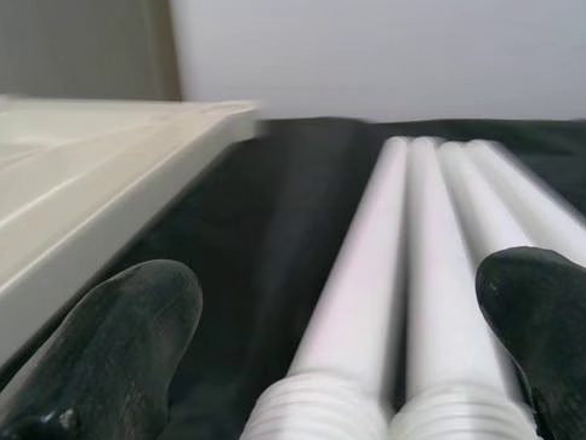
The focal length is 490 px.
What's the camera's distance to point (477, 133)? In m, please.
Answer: Point (477, 133) sits about 0.518 m away.
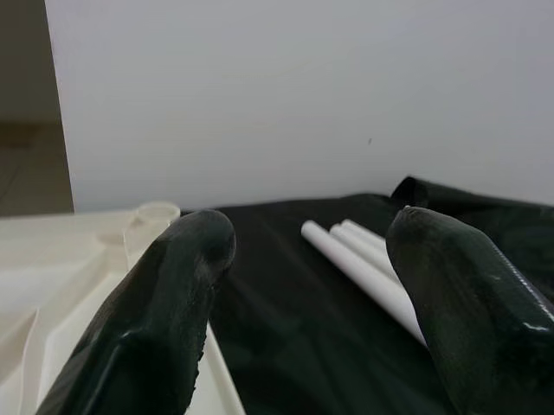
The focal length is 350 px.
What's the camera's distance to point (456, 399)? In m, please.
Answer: Point (456, 399) sits about 0.069 m away.
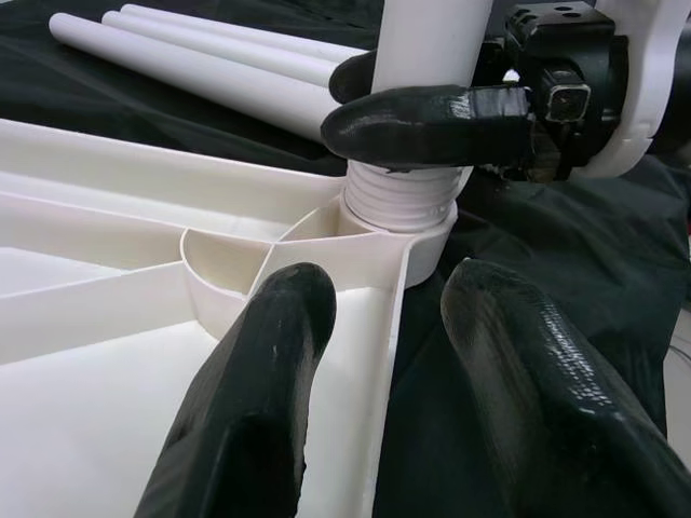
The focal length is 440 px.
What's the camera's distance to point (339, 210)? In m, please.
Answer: Point (339, 210) sits about 0.201 m away.
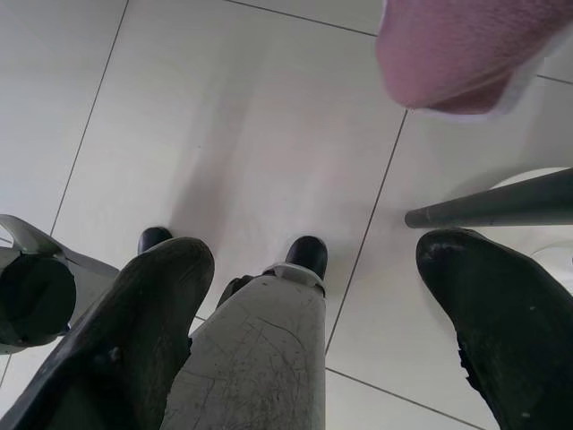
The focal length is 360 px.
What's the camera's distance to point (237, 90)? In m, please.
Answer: Point (237, 90) sits about 0.650 m away.
